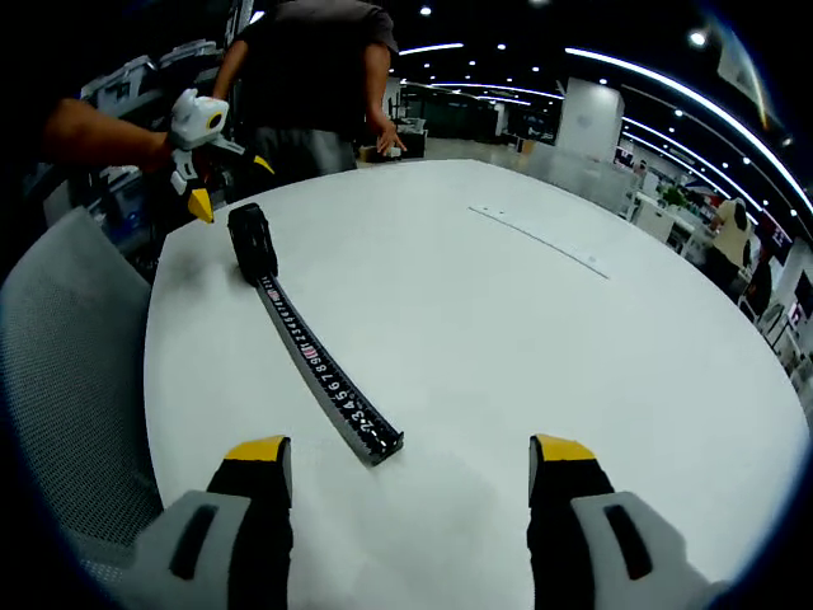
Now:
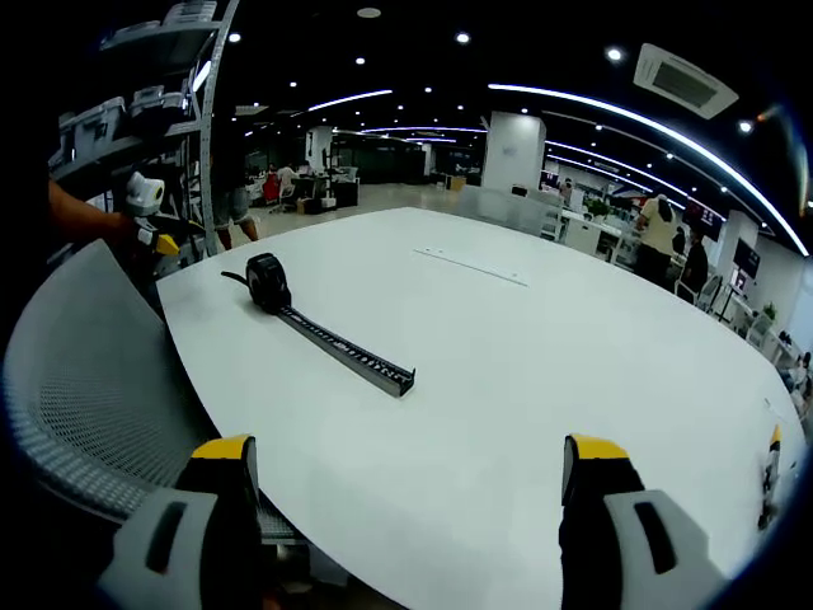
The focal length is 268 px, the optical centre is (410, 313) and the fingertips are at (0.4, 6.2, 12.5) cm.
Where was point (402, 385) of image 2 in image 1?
[379, 451]
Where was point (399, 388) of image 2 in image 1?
[373, 455]
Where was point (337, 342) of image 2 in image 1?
[307, 344]
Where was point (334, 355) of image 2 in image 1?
[300, 365]
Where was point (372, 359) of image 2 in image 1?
[347, 388]
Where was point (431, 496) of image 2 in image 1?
out of view
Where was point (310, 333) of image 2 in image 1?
[281, 322]
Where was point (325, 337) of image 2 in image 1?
[296, 332]
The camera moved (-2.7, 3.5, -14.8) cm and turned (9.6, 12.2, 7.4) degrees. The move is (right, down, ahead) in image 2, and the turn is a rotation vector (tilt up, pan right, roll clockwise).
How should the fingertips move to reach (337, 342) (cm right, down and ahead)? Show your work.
Same point in image 1: (307, 344)
Lens distortion: small
Corrected for the turn = (307, 344) rotated by (-9.6, -12.2, -7.4) degrees = (237, 417)
Shift in x = 237 - 337 = -100 px
Pixels from centre = 237 - 410 = -173 px
Depth = (focal length * move right - pixels from centre * move ahead) / shift = (268 * (-2.7) - (-173) * (-14.8)) / (-100) = (-723.6 - 2560.4) / (-100) = -3284 / (-100) = 32.8 cm
Right of the camera ≈ -9.2 cm
Down from the camera ≈ 3.6 cm
Offset = (right, down, depth) - fingertips = (-9.2, 3.6, 32.8) - (0.4, 6.2, 12.5) = (-9.6, -2.6, 20.3) cm
Between the fingers? no
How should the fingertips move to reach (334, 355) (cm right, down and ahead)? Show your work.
Same point in image 1: (300, 365)
Lens distortion: small
Corrected for the turn = (300, 365) rotated by (-9.6, -12.2, -7.4) degrees = (229, 444)
Shift in x = 229 - 334 = -105 px
Pixels from centre = 229 - 410 = -181 px
Depth = (focal length * move right - pixels from centre * move ahead) / shift = (268 * (-2.7) - (-181) * (-14.8)) / (-105) = (-723.6 - 2678.8) / (-105) = -3402.4 / (-105) = 32.4 cm
Right of the camera ≈ -9.4 cm
Down from the camera ≈ 5.2 cm
Offset = (right, down, depth) - fingertips = (-9.4, 5.2, 32.4) - (0.4, 6.2, 12.5) = (-9.8, -1.0, 19.9) cm
Between the fingers? no
